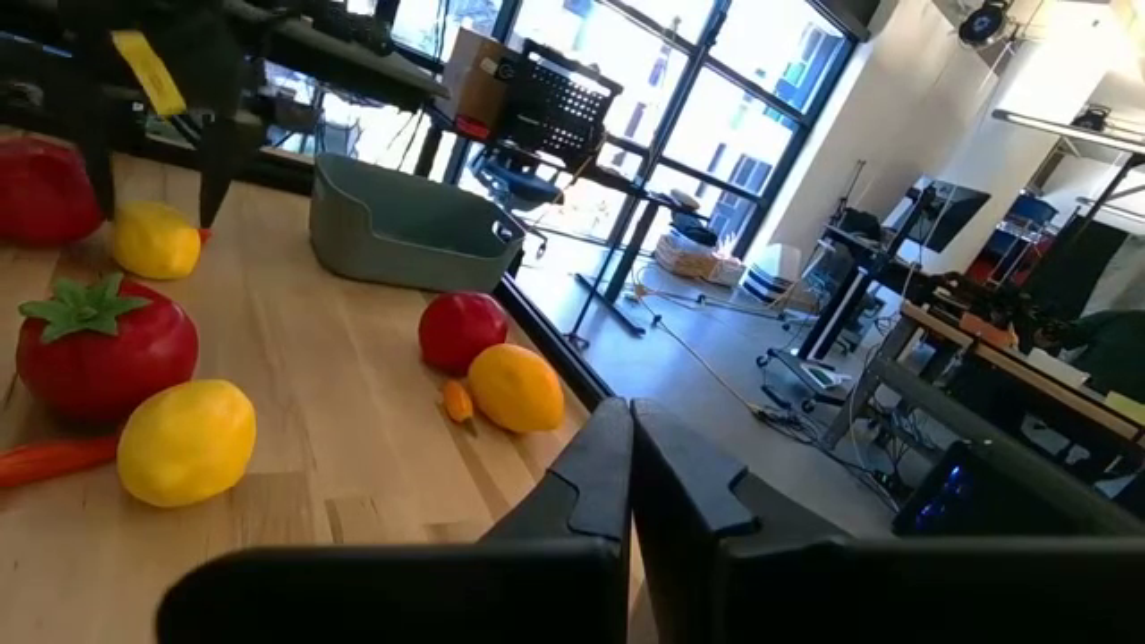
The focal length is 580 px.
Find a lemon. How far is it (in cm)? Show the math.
Location: (188, 432)
Opposite edges: (172, 386), (200, 499)
Size in the image = √((200 − 172)² + (499 − 386)²) = 116 px
Actual size ≈ 5.1 cm
Depth = focal length × actual size / size in the image = 580 × 5.1 / 116 = 25.5 cm
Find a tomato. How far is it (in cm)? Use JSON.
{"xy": [110, 338], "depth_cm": 25.5}
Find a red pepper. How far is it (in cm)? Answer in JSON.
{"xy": [49, 458], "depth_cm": 24.2}
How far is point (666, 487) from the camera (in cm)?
7.7
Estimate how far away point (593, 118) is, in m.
2.53
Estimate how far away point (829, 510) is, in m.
2.50
